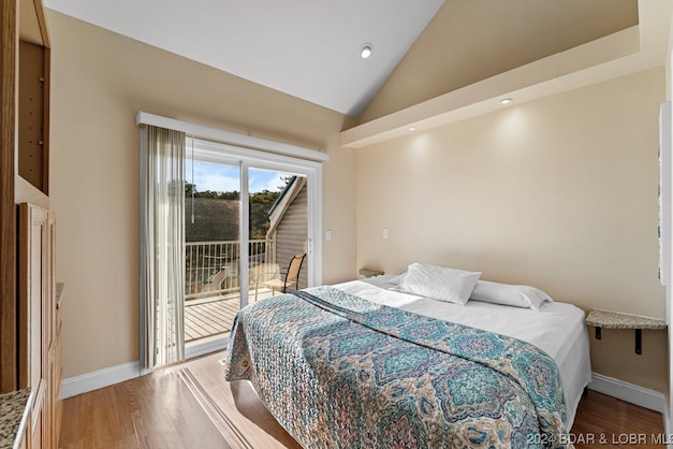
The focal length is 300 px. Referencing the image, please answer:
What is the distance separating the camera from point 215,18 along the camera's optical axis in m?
2.64

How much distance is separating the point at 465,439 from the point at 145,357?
2631 millimetres

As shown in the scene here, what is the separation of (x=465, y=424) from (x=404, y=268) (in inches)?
109

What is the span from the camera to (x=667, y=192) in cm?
153

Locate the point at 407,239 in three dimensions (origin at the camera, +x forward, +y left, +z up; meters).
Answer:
(3.75, -0.87, -0.18)

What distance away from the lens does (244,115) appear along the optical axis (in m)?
3.23

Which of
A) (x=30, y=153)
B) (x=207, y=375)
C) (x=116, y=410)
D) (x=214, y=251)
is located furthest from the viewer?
(x=214, y=251)

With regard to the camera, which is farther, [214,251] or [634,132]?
[214,251]

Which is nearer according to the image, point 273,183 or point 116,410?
point 116,410

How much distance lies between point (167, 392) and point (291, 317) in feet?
4.13

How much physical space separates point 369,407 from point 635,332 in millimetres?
2206

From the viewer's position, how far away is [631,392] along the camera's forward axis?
2.21 meters

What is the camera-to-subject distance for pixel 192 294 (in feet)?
9.95

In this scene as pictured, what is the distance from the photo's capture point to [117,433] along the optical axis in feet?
6.31

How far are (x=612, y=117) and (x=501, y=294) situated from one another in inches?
62.4

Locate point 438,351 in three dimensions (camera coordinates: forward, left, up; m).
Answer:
(1.51, -0.51, -0.63)

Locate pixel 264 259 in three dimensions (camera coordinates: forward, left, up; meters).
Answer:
(3.54, 0.84, -0.40)

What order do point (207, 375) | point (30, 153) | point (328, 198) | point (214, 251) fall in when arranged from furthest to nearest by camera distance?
point (328, 198)
point (214, 251)
point (207, 375)
point (30, 153)

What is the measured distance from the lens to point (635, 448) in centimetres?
178

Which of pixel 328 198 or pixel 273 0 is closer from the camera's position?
pixel 273 0

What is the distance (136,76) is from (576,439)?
163 inches

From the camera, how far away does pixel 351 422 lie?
137 centimetres

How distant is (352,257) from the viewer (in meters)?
4.38
